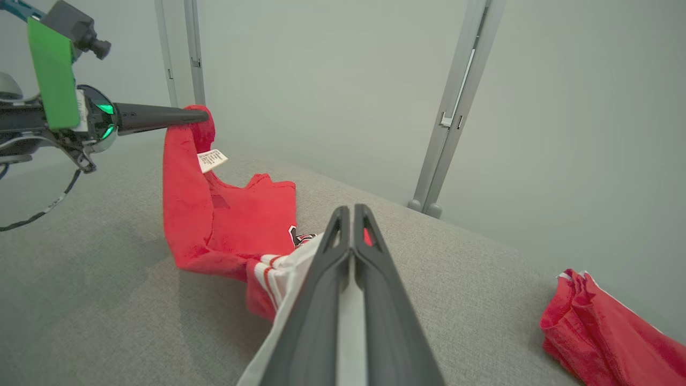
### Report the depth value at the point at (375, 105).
73.2 cm

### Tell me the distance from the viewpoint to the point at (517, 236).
68.0 cm

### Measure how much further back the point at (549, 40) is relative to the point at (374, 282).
44.3 cm

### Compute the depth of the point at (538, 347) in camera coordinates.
25.8 cm

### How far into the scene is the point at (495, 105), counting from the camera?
60.4 cm

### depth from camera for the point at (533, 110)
57.1 cm

